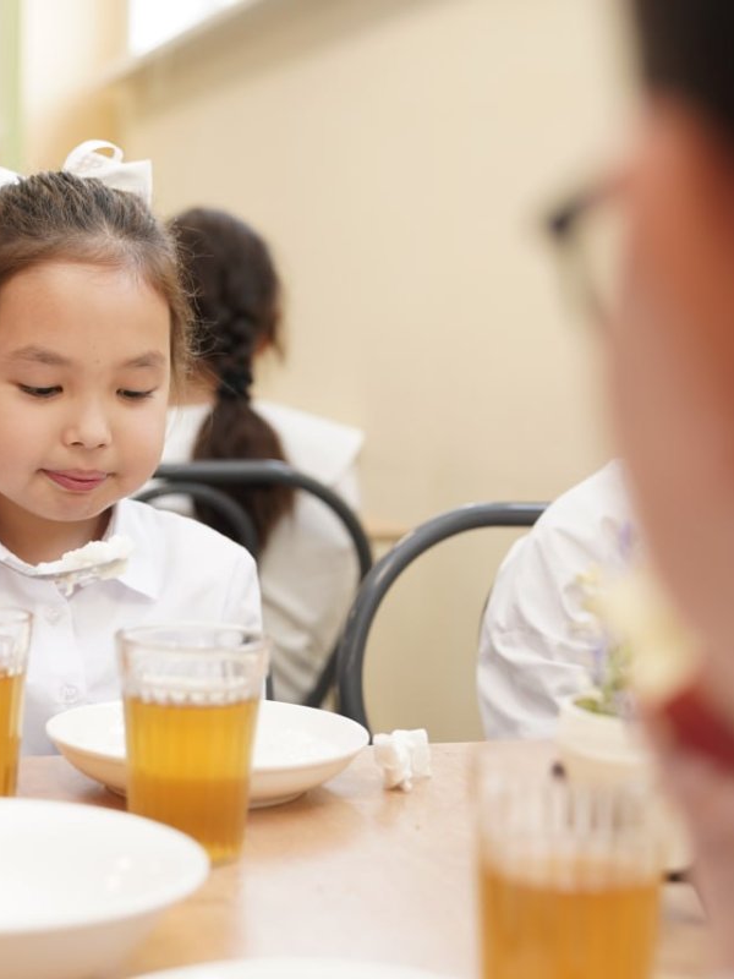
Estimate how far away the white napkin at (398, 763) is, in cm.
106.8
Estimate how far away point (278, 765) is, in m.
1.066
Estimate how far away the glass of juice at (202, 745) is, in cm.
87.3
